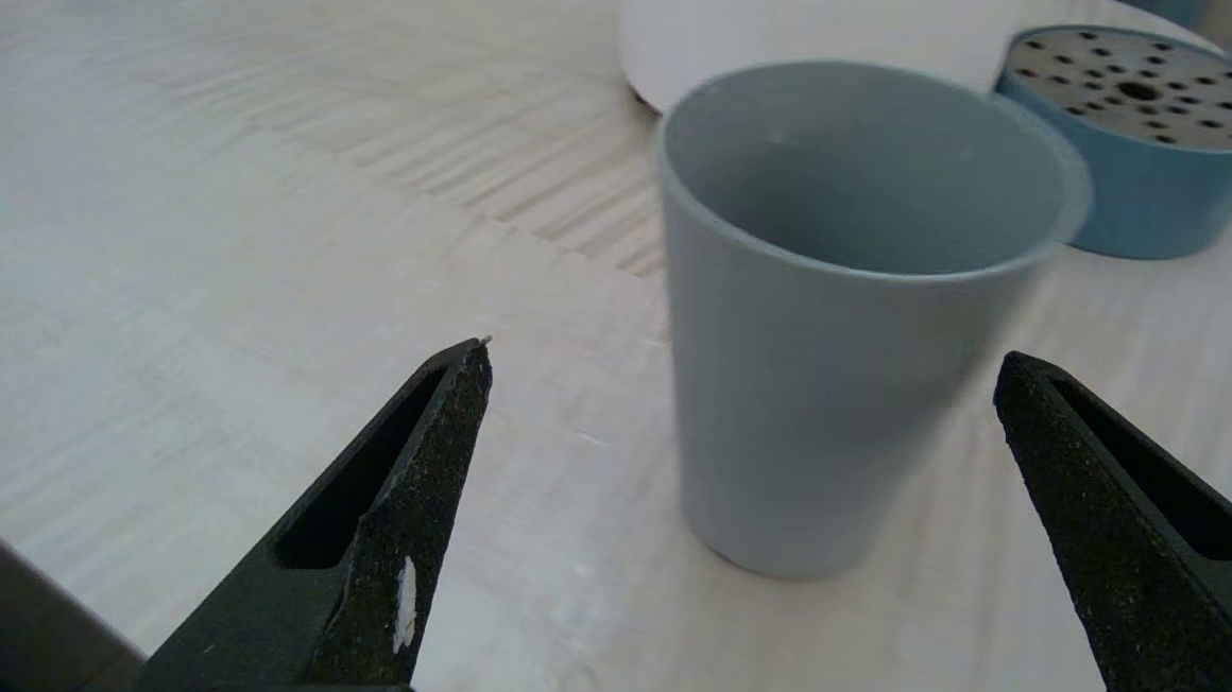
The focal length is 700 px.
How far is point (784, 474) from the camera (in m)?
0.15
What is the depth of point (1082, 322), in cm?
27.8
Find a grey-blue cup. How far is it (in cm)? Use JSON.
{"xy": [839, 319], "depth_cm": 11.5}
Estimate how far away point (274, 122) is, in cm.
39.0
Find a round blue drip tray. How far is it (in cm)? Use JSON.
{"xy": [1152, 139], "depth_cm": 27.9}
